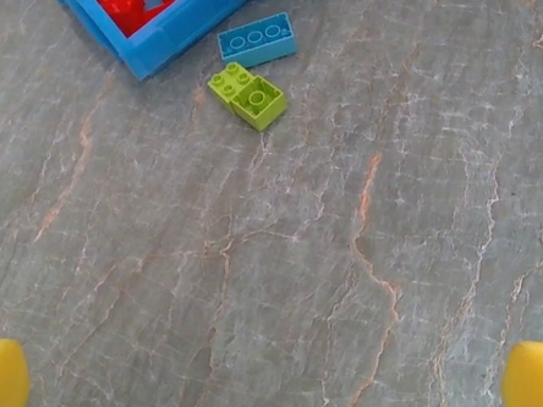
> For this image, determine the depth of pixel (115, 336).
34cm
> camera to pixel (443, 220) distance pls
33cm
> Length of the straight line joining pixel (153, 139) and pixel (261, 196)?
12cm
